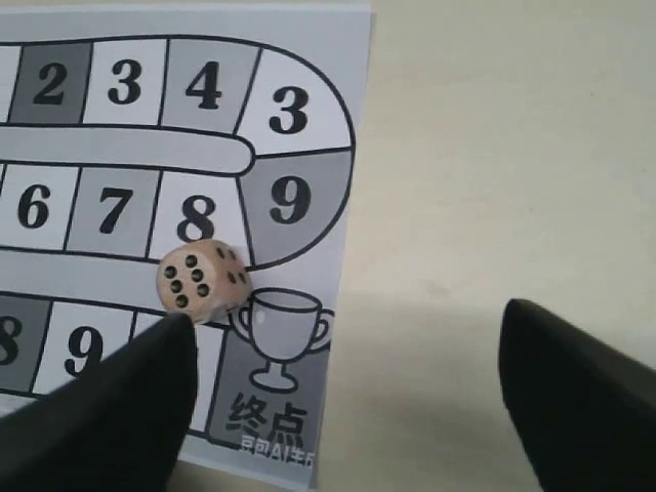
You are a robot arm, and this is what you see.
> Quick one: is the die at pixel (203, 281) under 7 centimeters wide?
Yes
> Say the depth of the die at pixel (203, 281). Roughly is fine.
20 centimeters
